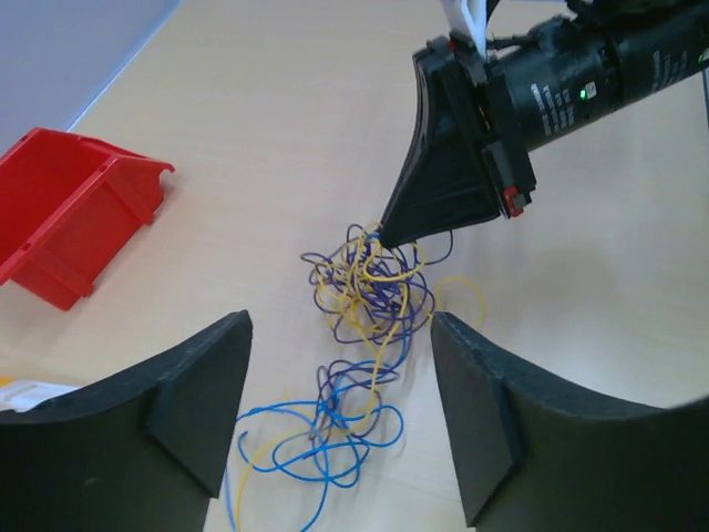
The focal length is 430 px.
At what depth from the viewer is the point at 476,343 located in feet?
0.361

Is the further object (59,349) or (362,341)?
(59,349)

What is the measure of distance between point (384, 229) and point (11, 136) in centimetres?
47.0

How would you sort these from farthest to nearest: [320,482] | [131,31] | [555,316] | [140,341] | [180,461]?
[131,31]
[140,341]
[555,316]
[320,482]
[180,461]

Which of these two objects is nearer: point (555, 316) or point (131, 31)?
point (555, 316)

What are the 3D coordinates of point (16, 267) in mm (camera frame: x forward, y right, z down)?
(333, -265, -4)

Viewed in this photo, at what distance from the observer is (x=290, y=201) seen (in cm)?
43.4

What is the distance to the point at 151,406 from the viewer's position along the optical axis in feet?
0.258

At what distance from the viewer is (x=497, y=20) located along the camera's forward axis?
1.794 ft

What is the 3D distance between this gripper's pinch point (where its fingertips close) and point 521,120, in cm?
15.4

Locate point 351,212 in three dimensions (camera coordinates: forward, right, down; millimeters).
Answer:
(417, -6, -58)

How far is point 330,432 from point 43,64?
0.536 meters

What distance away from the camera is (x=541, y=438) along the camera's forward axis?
2.44 inches

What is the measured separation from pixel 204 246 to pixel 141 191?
3.31 inches

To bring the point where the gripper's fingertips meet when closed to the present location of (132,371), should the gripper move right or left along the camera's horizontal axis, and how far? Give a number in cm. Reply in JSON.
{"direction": "left", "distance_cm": 4.3}

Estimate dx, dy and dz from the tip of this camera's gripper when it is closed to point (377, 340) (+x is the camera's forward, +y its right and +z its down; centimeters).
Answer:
(19.6, 2.1, 3.8)

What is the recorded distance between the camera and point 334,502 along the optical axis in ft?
0.956

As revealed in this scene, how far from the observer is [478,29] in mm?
212

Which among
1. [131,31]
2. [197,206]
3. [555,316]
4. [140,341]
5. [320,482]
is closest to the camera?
[320,482]

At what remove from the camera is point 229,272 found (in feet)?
1.311

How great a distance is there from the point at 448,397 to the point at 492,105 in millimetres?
156

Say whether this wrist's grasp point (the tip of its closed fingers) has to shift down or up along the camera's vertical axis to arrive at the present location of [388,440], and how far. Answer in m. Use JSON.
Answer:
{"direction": "down", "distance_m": 0.103}

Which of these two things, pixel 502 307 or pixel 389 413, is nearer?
pixel 389 413

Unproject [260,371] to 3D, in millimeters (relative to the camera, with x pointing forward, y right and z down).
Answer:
(346, -77, 79)

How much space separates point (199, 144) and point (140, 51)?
9.70 inches

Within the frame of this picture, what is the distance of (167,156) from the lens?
0.492 metres

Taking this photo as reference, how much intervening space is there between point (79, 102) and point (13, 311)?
297 mm
